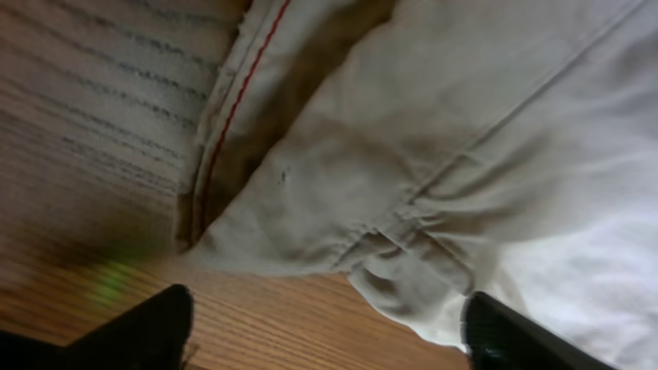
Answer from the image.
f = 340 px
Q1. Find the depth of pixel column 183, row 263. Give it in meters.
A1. 0.129

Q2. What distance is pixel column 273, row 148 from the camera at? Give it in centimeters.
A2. 7.4

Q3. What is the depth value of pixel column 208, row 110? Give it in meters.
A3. 0.082

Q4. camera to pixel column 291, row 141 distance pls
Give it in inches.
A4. 2.9

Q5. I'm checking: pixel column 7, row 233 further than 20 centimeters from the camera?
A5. No

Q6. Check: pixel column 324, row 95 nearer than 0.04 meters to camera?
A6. No

